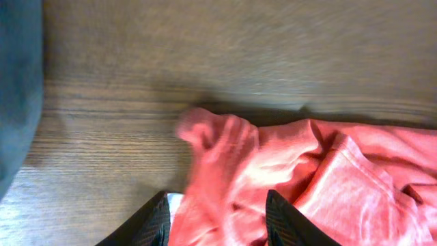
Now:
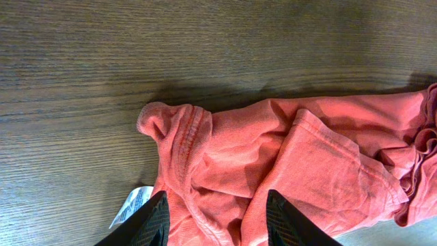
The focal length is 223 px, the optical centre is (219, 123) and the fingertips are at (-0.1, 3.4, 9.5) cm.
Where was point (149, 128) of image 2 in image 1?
[193, 136]
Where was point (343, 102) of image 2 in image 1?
[378, 131]
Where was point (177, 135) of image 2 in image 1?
[224, 147]
